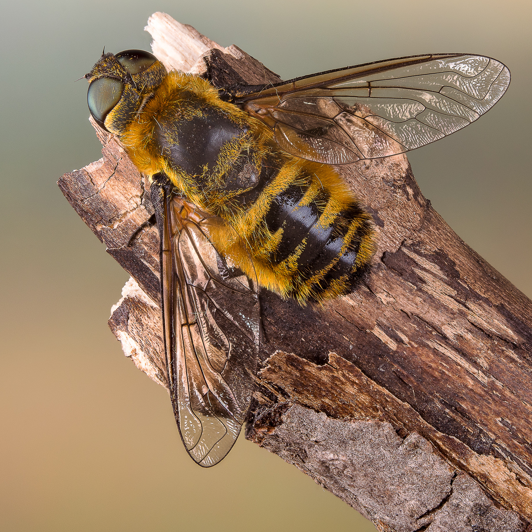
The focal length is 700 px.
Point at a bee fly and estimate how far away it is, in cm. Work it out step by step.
Pixel: (265, 199)
Edges: (169, 391), (407, 56)
Apparent size = √((407 − 169)² + (391 − 56)²) = 411 px
Actual size ≈ 1.5 cm
Depth = focal length × actual size ÷ apparent size = 700 × 1.5 ÷ 411 = 2.6 cm
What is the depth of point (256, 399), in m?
0.025
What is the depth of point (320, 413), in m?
0.024
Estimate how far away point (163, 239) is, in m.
0.026
